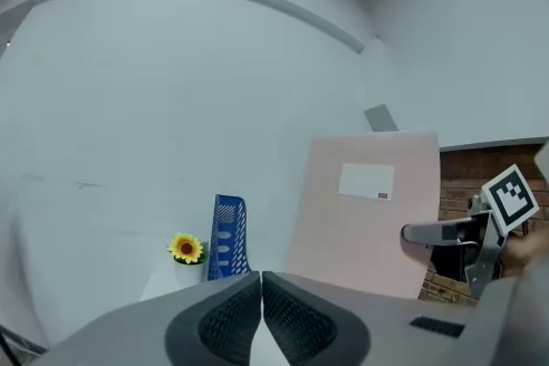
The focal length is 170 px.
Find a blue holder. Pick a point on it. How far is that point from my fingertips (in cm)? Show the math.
Where the fingertips would meet: at (268, 268), depth ≈ 11.0 cm
Blue holder: at (224, 238), depth ≈ 54.0 cm
Forward = object depth - fingertip depth = 54.0 - 11.0 = 43.0 cm
Right of the fingertips ≈ -11.5 cm
Down from the fingertips ≈ 10.3 cm
Total distance = √(forward² + right² + down²) = √(43.0² + (-11.5)² + 10.3²) = 45.7 cm
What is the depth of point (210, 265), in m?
0.492
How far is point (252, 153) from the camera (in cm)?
63.0
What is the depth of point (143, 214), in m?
0.509
